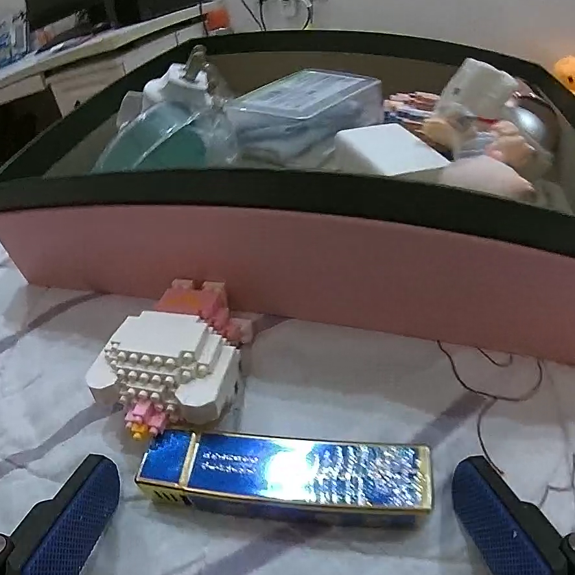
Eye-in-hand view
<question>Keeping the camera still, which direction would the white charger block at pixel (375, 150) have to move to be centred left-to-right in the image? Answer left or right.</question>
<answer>left</answer>
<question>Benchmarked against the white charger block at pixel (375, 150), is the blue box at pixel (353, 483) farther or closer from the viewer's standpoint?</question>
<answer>closer</answer>
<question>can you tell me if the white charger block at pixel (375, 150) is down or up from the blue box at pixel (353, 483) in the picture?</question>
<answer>up</answer>
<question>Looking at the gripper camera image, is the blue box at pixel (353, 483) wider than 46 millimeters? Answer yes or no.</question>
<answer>no</answer>
